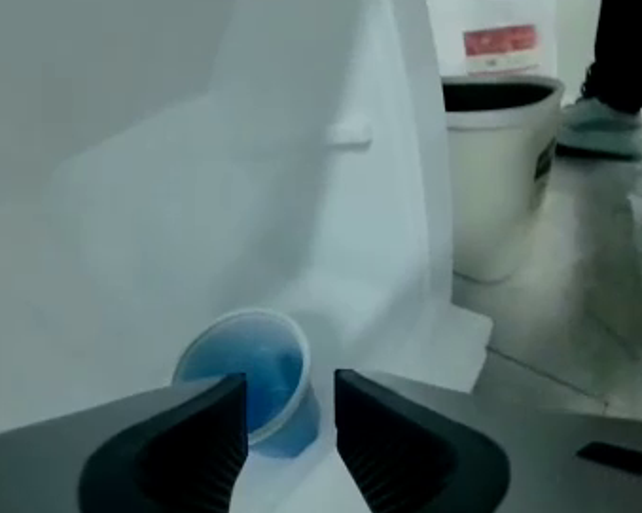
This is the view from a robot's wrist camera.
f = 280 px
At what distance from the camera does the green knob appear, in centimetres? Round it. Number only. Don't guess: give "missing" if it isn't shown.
missing
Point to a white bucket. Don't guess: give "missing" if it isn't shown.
(497, 169)
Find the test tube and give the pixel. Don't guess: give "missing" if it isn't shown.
missing
